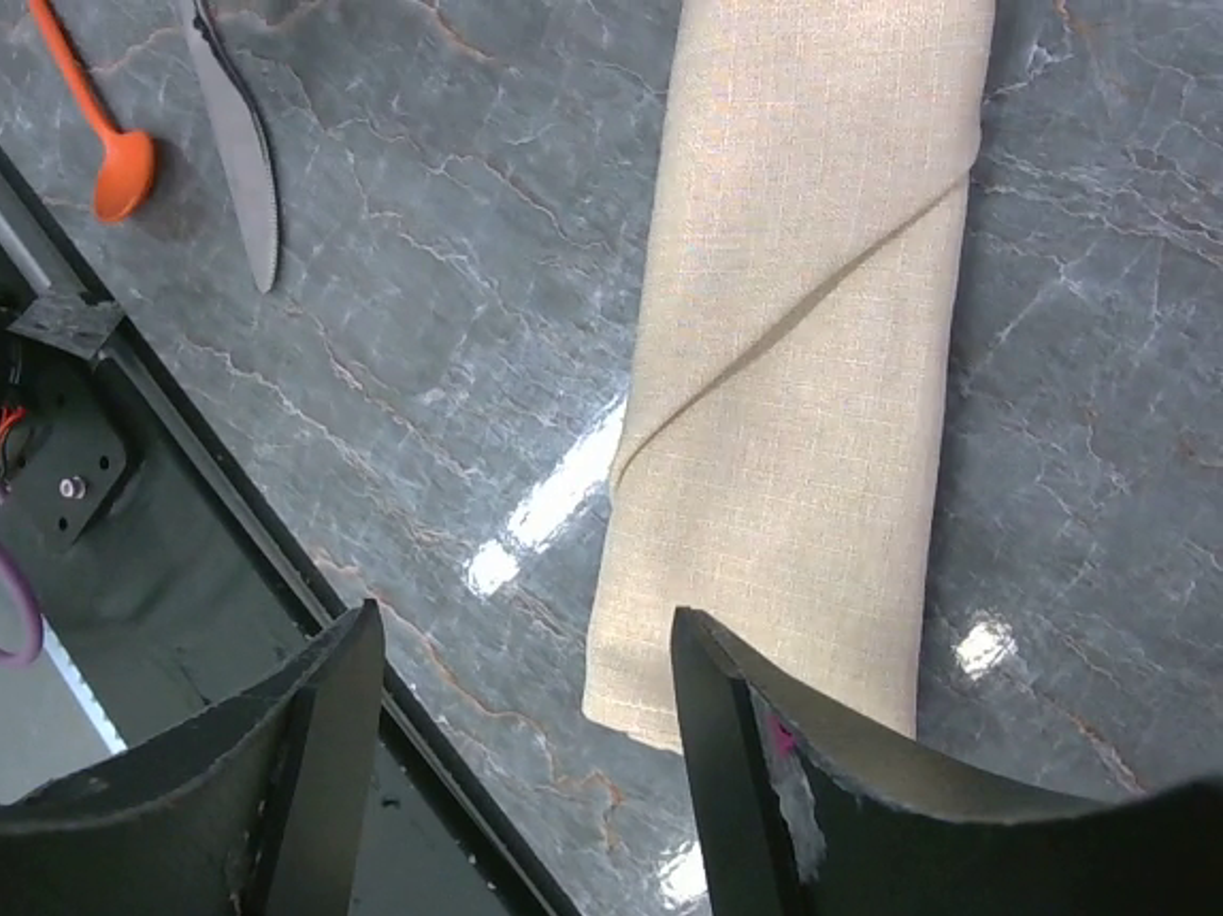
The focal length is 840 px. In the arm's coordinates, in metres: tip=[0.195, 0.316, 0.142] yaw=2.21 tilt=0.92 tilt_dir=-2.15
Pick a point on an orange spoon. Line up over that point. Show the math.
Orange spoon: at (126, 165)
Where the gripper would land: (681, 574)
Offset right in the image ≈ -0.241 m
Offset up in the image ≈ 0.165 m
Image right, in the arm's axes = (cos(yaw), sin(yaw)) = (cos(2.21), sin(2.21)) = (-0.597, 0.803)
Image up, in the arm's axes = (-sin(yaw), cos(yaw)) = (-0.803, -0.597)
Move = offset right × image right + offset up × image up = -0.241 × (-0.597, 0.803) + 0.165 × (-0.803, -0.597) = (0.011, -0.292) m
New position = tip + move = (0.195, 0.316) + (0.011, -0.292) = (0.206, 0.024) m
Length of the move = √(0.011² + (-0.292)²) = 0.292 m
Lined up already (within 0.02 m)? 0.292 ≥ 0.02, so no
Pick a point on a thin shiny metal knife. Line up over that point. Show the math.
Thin shiny metal knife: at (235, 122)
Where the gripper would land: (681, 574)
Offset right in the image ≈ -0.190 m
Offset up in the image ≈ 0.177 m
Image right, in the arm's axes = (cos(yaw), sin(yaw)) = (cos(2.21), sin(2.21)) = (-0.597, 0.803)
Image up, in the arm's axes = (-sin(yaw), cos(yaw)) = (-0.803, -0.597)
Move = offset right × image right + offset up × image up = -0.190 × (-0.597, 0.803) + 0.177 × (-0.803, -0.597) = (-0.029, -0.258) m
New position = tip + move = (0.195, 0.316) + (-0.029, -0.258) = (0.166, 0.058) m
Length of the move = √((-0.029)² + (-0.258)²) = 0.260 m
Lined up already (within 0.02 m)? 0.260 ≥ 0.02, so no
